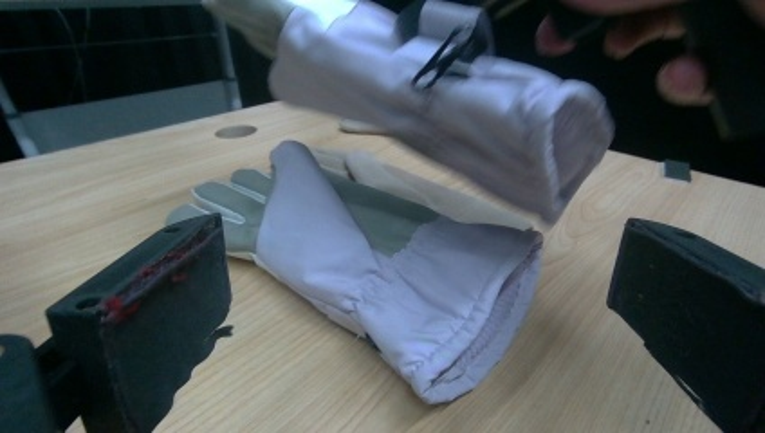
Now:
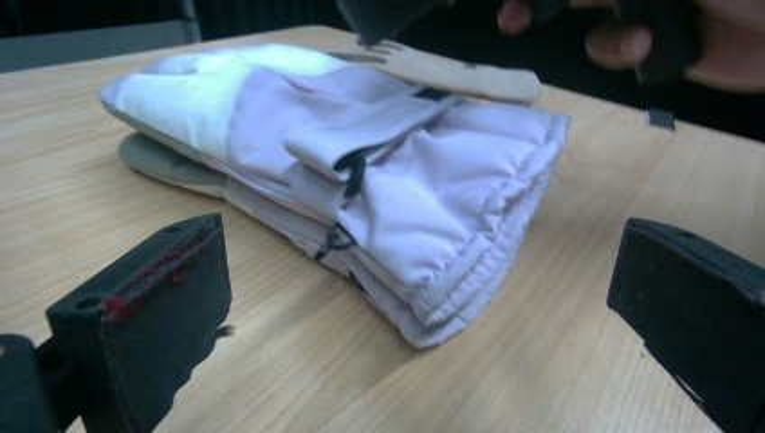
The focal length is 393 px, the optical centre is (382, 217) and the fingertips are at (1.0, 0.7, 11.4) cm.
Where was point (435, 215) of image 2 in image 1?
[437, 293]
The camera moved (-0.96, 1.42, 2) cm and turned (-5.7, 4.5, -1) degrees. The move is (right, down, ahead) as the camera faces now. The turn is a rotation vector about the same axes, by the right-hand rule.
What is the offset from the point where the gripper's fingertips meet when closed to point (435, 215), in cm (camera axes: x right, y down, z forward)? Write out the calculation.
Match in image 1: (437, 293)
Lens distortion: small
Without the rotation = (437, 293) rotated by (5.7, -4.5, 1) degrees = (404, 253)
Disparity in y = 253 − 215 = 38 px
Pixels from centre = 253 − 217 = 36 px
Depth = (focal length × move down − pixels from centre × move ahead) / disparity = (393 × 1.42 − 36 × 2) / 38 = (558.06 − 72) / 38 = 486.06 / 38 = 12.8 cm
Right of the camera = (x − centre x) × depth / focal length = (435 − 382) × 12.8 / 393 = 1.7 cm
Down from the camera = (y − centre y) × depth / focal length = (215 − 217) × 12.8 / 393 = -0.1 cm
From the fingertips = (right, down, depth) − fingertips = (1.7, -0.1, 12.8) − (1.0, 0.7, 11.4) = (0.7, -0.8, 1.4) cm
Is that point where the fingertips would close? no
